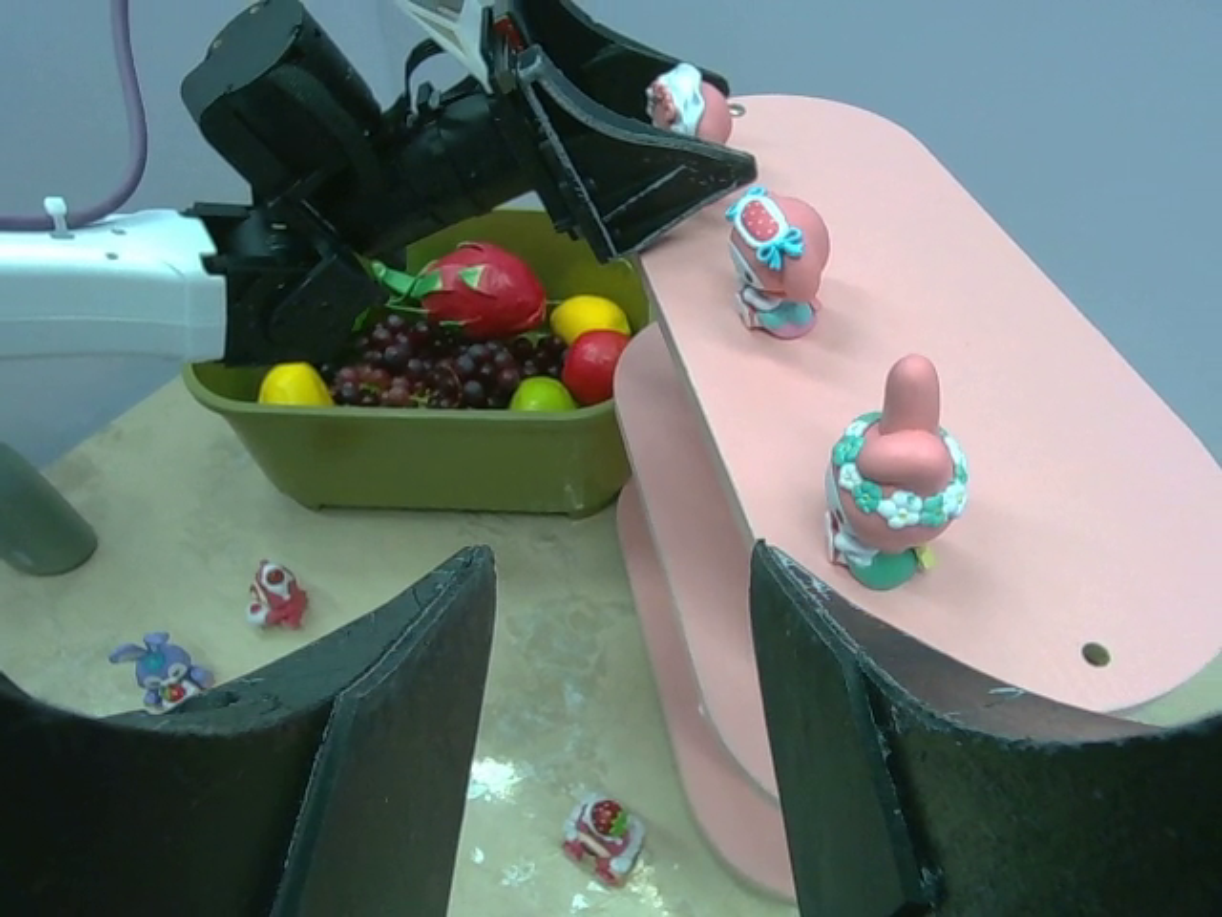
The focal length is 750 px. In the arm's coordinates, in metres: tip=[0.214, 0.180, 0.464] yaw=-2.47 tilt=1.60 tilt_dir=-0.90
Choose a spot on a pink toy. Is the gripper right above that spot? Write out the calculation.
Pink toy: pixel (778, 234)
Spot straight below the gripper: (619, 747)
Offset right in the image ≈ 0.060 m
Offset up in the image ≈ 0.176 m
Image right, in the arm's axes = (cos(yaw), sin(yaw)) = (cos(-2.47), sin(-2.47)) = (-0.783, -0.622)
Image up, in the arm's axes = (-sin(yaw), cos(yaw)) = (0.622, -0.783)
Move = offset right · image right + offset up · image up = 0.060 · (-0.783, -0.622) + 0.176 · (0.622, -0.783) = (0.062, -0.175) m
New position = tip + move = (0.214, 0.180) + (0.062, -0.175) = (0.276, 0.005) m
Length of the move = √(0.062² + (-0.175)²) = 0.186 m
Lined up (within 0.02 m)? 0.186 ≥ 0.02, so no
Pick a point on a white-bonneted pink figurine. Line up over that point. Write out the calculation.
White-bonneted pink figurine: pixel (690, 106)
Spot straight below the gripper: (619, 747)
Offset right in the image ≈ 0.030 m
Offset up in the image ≈ 0.276 m
Image right, in the arm's axes = (cos(yaw), sin(yaw)) = (cos(-2.47), sin(-2.47)) = (-0.783, -0.622)
Image up, in the arm's axes = (-sin(yaw), cos(yaw)) = (0.622, -0.783)
Move = offset right · image right + offset up · image up = 0.030 · (-0.783, -0.622) + 0.276 · (0.622, -0.783) = (0.148, -0.235) m
New position = tip + move = (0.214, 0.180) + (0.148, -0.235) = (0.362, -0.055) m
Length of the move = √(0.148² + (-0.235)²) = 0.278 m
Lined up before the move (within 0.02 m)? 0.278 ≥ 0.02, so no
